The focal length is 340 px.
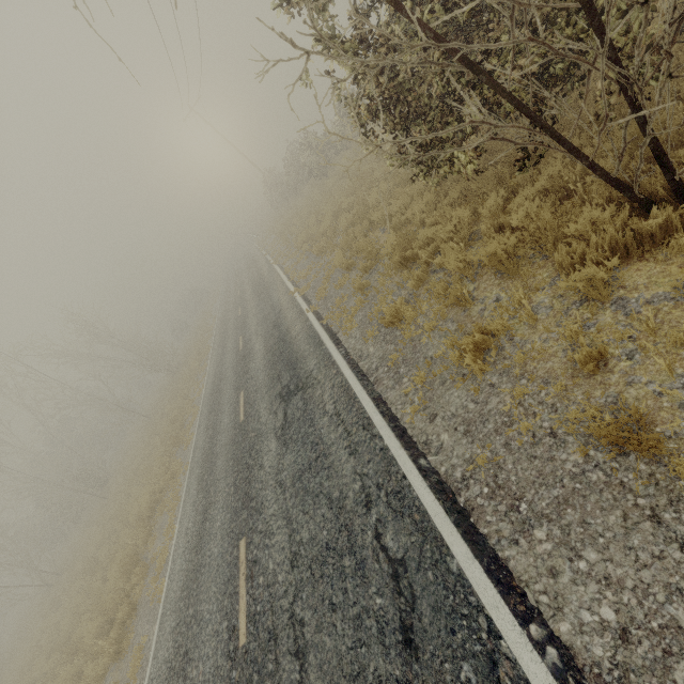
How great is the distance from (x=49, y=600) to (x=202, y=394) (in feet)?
51.5

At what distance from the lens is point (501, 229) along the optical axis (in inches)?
231

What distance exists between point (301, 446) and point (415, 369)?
2787 mm

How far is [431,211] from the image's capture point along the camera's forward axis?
8320mm

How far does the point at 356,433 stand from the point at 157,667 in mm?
6305

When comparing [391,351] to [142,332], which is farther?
[142,332]

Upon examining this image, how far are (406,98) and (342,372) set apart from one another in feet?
16.8

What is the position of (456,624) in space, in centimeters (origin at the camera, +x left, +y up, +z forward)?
(-103, -254, 308)

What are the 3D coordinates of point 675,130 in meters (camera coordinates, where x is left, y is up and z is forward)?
(-4.06, 2.57, 4.16)

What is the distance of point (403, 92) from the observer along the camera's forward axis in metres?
5.68

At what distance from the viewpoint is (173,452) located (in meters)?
16.0

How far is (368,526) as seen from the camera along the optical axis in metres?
4.43

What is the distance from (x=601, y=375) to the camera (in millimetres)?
3416

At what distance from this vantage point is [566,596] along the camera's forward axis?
2.72m

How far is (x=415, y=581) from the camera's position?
3.57 meters

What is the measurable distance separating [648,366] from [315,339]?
716 centimetres

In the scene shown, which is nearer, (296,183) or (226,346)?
(226,346)

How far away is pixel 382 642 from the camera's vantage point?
347cm

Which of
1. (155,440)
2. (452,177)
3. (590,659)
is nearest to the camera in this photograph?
(590,659)

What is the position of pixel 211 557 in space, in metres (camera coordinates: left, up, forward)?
(2.76, -4.55, 7.22)

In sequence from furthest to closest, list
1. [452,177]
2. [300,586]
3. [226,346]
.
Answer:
[226,346] → [452,177] → [300,586]

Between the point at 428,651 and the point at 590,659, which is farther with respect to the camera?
the point at 428,651
